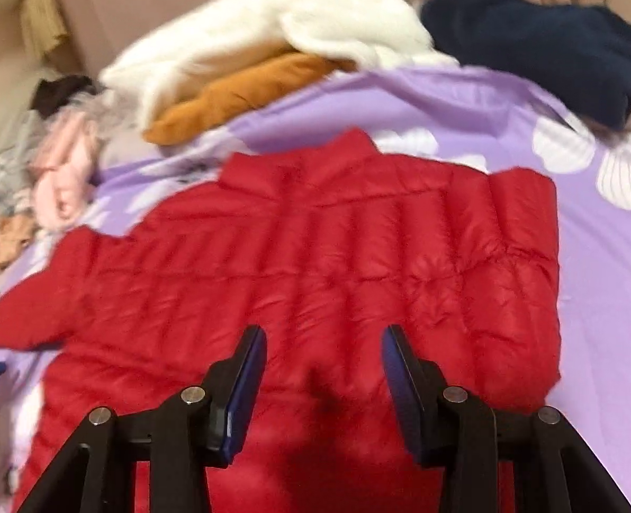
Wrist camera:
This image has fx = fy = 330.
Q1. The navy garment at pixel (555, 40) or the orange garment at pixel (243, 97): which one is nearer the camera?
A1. the navy garment

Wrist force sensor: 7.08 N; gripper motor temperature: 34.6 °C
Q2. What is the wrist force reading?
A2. The wrist force sensor reads 7.08 N.

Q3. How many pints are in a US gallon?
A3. There are 8 US pints in a US gallon.

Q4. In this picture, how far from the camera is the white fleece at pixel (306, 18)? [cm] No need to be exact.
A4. 37cm

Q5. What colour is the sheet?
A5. Purple with white patterns

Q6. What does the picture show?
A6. A two-fingered gripper is held over a quilted jacket laid out on a patterned sheet, with other soft items piled behind it.

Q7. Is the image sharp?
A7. No, it's somewhat blurry

